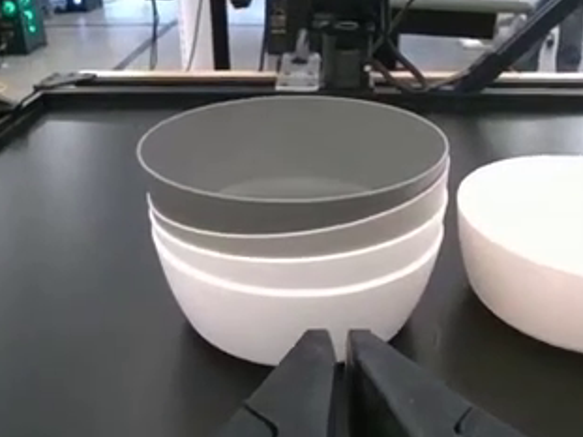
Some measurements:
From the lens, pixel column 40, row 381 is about 0.303 meters away.
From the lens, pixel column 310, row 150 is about 0.391 meters away.
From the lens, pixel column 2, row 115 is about 0.654 meters away.
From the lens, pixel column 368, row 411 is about 0.083 meters away.
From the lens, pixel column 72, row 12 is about 5.501 meters away.
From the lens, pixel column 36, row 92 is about 0.723 meters away.
